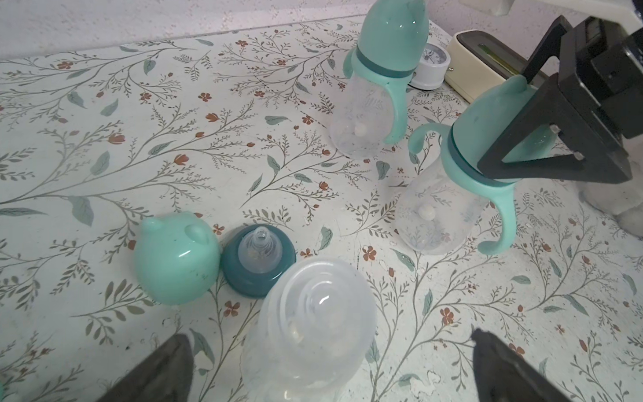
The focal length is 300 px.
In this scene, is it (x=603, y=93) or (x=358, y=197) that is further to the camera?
(x=358, y=197)

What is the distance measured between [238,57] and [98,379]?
402mm

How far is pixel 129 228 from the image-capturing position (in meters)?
0.291

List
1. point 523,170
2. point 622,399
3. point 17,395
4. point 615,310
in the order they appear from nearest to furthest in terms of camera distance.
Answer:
point 523,170 < point 17,395 < point 622,399 < point 615,310

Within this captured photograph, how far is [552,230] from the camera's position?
0.388 metres

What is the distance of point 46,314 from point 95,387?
69 millimetres

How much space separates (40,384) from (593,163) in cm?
38.0

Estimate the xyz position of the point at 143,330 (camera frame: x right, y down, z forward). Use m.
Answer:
(-0.139, 0.095, 0.250)

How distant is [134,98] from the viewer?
0.377 m

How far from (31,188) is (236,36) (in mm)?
339

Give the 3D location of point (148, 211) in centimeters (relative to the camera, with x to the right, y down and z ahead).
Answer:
(-16.8, 0.8, 30.4)

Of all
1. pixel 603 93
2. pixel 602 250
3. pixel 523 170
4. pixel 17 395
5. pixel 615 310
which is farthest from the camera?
pixel 602 250

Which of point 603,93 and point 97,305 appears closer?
point 603,93

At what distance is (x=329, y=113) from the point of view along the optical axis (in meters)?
0.424

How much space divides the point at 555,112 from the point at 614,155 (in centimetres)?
3.7

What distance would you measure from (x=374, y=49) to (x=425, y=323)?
0.254 metres

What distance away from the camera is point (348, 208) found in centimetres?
34.3

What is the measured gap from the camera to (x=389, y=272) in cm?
30.9

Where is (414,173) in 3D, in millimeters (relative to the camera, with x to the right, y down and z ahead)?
(126, -36, 391)

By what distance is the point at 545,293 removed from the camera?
0.332 metres

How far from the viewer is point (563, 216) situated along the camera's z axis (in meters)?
0.406

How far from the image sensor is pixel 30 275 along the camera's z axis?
10.18 inches
